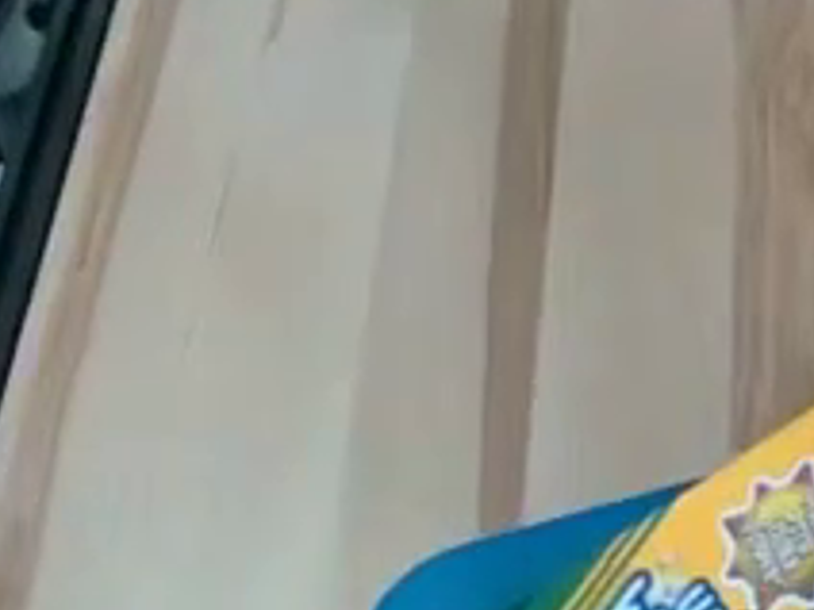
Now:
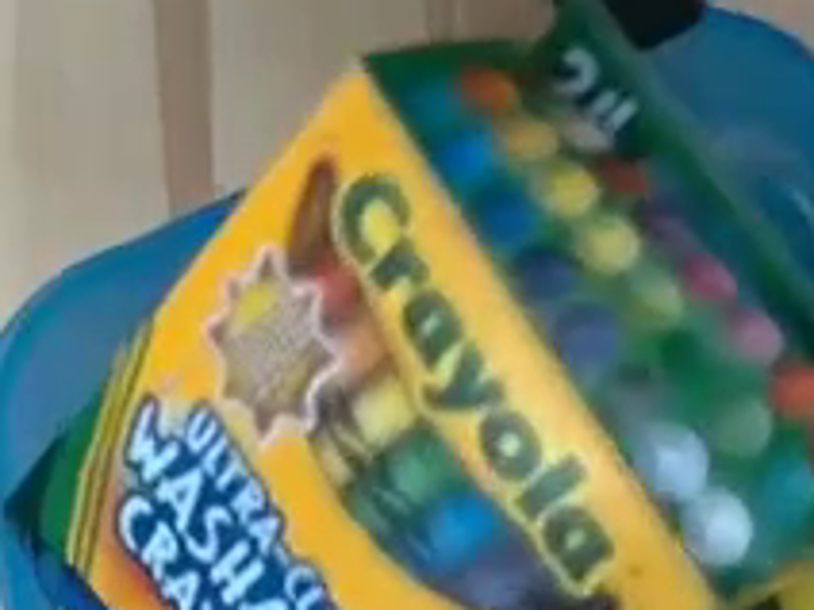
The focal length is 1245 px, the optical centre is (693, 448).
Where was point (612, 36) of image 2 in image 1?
moved
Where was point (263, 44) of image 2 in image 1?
[586, 384]
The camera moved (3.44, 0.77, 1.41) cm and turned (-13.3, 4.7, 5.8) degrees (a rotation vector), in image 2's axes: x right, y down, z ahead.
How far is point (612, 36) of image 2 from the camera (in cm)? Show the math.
In image 1: it moved, so can't triangulate
Depth ≈ 15.1 cm
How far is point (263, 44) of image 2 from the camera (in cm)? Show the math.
In image 1: (586, 384)
Lens distortion: small
Without the rotation = (586, 384) rotated by (13.3, -4.7, -5.8) degrees = (454, 101)
Disparity in x = 454 - 263 = 191 px
Pixels from centre = 454 - 693 = -239 px
Depth = (focal length * move right - pixels from centre * move ahead) / disparity = (1245 * 3.44 - (-239) * 1.41) / 191 = (4282.8 - (-336.99)) / 191 = 4619.79 / 191 = 24.2 cm
